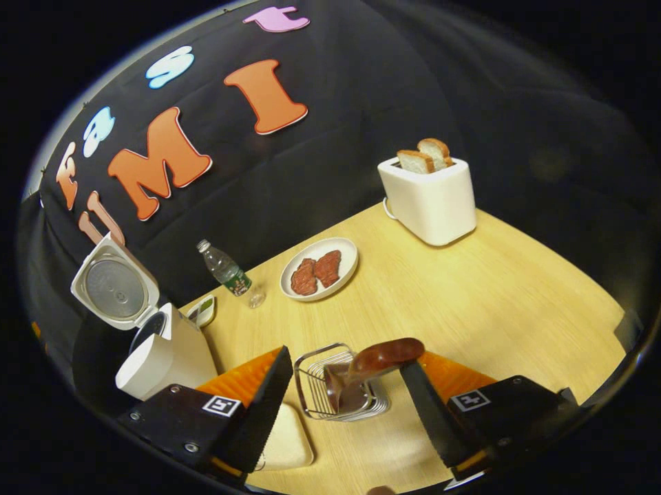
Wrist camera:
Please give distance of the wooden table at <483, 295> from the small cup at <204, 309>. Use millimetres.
763 millimetres

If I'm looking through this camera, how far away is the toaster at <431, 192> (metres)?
0.326 metres

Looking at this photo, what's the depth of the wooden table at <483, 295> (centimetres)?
27.0 centimetres

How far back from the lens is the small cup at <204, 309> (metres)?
0.627 metres

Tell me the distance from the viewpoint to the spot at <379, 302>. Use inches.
14.4 inches

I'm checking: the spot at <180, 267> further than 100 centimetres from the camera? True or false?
False

